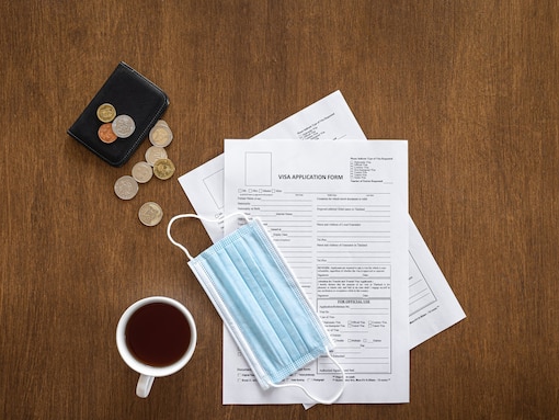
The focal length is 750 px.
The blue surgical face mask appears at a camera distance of 0.86m.
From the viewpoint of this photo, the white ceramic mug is 0.81m away.
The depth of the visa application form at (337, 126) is 0.86m.
